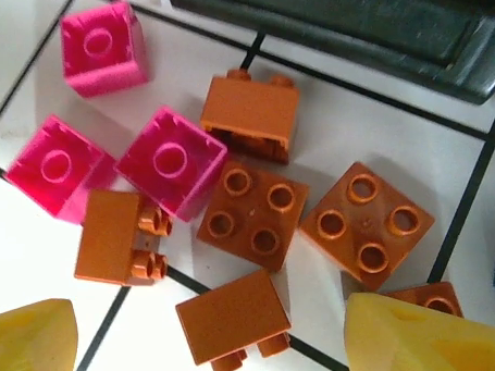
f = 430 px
In this shot, the vertical image direction of the orange brick at (238, 314) with respect to the orange-brown brick at (364, 222) is down.
Horizontal move in the image needed to bring the orange brick at (238, 314) to the orange-brown brick at (364, 222): right.
Answer: to be horizontally centred in the photo, the black container at (440, 7) moves left.
best vertical move in the frame to get closer to the black container at (440, 7): up
